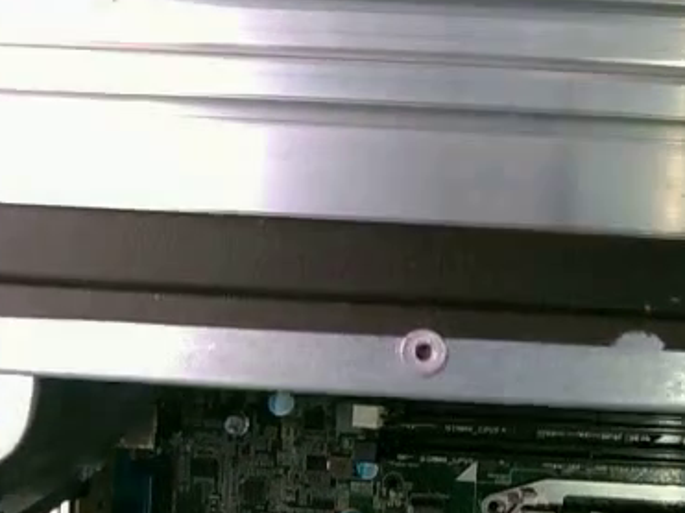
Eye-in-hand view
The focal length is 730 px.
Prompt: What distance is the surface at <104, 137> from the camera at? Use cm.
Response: 25.1 cm

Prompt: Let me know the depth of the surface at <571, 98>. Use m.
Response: 0.247 m

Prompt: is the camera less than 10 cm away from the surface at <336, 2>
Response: No

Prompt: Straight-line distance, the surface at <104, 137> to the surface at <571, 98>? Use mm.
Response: 158 mm

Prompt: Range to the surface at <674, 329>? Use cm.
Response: 7.6 cm

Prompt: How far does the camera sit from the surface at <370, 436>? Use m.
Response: 0.216 m

